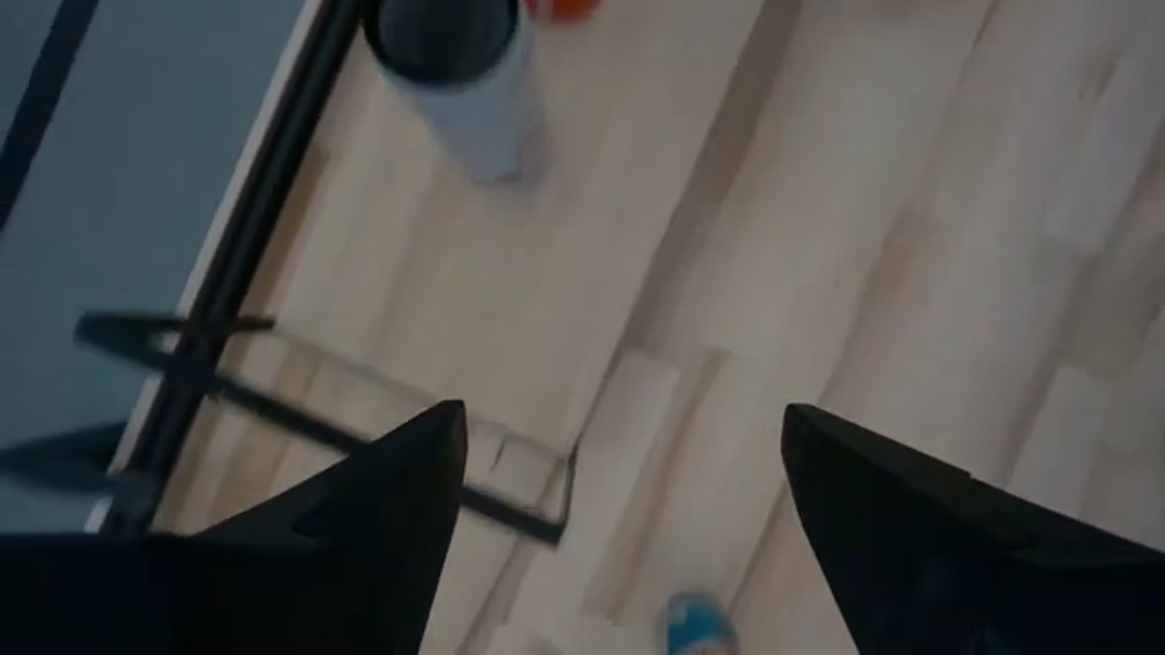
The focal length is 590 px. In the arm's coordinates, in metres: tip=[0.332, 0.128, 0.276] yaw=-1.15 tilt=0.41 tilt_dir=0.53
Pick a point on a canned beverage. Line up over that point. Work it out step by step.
Canned beverage: at (450, 46)
Where the gripper would land: (624, 388)
Error right in the picture: about -0.061 m
Error up in the picture: about 0.123 m
Picture right, in the arm's axes = (cos(yaw), sin(yaw)) = (cos(-1.15), sin(-1.15)) = (0.408, -0.913)
Picture up, in the arm's axes = (-sin(yaw), cos(yaw)) = (0.913, 0.408)
Move = error right * picture right + error up * picture up = -0.061 * (0.408, -0.913) + 0.123 * (0.913, 0.408) = (0.087, 0.106) m
New position = tip + move = (0.332, 0.128) + (0.087, 0.106) = (0.419, 0.234) m
Distance to move = sqrt(0.087^2 + 0.106^2) = 0.137 m
Lined up already (within 0.02 m)? 0.137 >= 0.02, so no
